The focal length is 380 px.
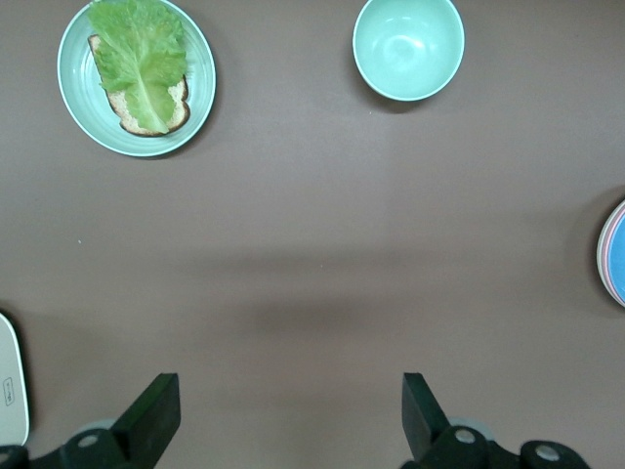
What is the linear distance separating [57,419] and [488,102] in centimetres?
78.7

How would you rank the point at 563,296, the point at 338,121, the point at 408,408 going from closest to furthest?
the point at 408,408 < the point at 338,121 < the point at 563,296

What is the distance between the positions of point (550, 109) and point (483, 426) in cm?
47.6

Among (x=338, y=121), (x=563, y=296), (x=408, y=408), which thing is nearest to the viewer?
(x=408, y=408)

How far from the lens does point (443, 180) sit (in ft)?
1.720

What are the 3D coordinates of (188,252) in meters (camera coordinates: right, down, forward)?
(-0.180, 0.020, 0.538)

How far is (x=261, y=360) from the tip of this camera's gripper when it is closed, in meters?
0.424

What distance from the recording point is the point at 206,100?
19.34 inches

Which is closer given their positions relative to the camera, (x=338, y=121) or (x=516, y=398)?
(x=338, y=121)

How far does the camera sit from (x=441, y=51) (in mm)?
473

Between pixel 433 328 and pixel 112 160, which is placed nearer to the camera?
pixel 112 160

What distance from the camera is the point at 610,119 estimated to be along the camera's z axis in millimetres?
513

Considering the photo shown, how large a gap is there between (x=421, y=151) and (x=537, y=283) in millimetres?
261

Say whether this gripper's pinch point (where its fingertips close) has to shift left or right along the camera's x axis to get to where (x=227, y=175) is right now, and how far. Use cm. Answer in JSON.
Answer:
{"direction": "left", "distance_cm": 11.1}

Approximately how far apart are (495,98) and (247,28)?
343 mm

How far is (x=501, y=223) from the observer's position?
53.5 centimetres

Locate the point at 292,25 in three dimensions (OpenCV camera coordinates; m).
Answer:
(-0.030, -0.277, 0.490)

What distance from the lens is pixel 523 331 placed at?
0.563 meters

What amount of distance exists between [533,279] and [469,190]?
0.167 metres

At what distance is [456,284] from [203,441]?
0.456 metres

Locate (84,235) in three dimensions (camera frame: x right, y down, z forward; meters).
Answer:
(-0.328, -0.004, 0.532)

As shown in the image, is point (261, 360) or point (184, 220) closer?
point (184, 220)

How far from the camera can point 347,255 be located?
539 millimetres

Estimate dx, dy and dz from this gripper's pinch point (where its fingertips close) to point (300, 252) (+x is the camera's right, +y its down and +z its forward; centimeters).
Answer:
(-1.1, -4.3, 37.4)

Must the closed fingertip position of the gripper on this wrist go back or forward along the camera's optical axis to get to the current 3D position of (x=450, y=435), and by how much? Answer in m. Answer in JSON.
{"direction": "back", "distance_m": 0.059}

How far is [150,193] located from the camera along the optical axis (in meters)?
0.524

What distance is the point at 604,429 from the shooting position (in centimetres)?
58.9
